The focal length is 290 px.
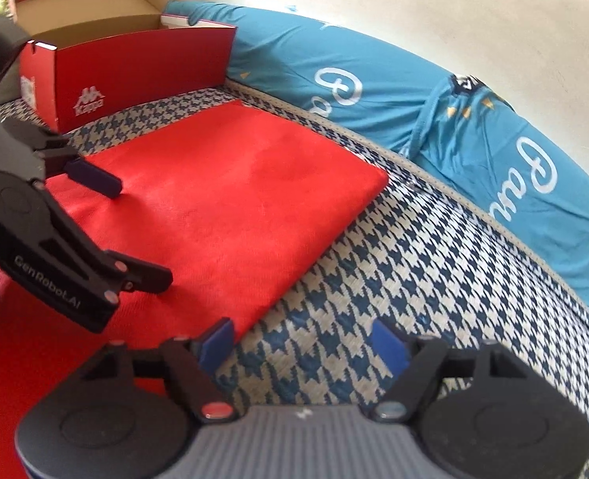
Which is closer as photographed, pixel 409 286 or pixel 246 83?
pixel 409 286

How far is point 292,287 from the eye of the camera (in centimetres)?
20.0

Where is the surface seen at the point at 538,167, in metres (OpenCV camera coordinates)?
(0.337, -0.107, 0.295)

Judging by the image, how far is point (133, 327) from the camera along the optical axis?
14.4 cm

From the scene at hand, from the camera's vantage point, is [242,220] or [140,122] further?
[140,122]

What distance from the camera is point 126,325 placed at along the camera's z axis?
14.4 cm

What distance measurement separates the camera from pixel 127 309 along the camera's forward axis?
15.0 cm

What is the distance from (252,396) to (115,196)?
19.0 centimetres

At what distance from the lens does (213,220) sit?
214 mm

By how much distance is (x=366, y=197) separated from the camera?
0.27m

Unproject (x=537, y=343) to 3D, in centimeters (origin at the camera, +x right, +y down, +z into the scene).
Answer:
(24.8, 10.2, 20.8)

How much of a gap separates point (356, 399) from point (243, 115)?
323 millimetres

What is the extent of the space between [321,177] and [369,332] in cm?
14.7

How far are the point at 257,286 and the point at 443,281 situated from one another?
16.8 cm

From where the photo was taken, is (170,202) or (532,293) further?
(532,293)

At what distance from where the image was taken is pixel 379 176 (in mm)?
291

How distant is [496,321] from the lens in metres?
0.22

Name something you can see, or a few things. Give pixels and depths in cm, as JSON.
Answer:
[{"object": "red Kappa shoebox", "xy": [132, 66], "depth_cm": 29.7}, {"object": "houndstooth mattress", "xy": [396, 298], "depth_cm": 21.4}]
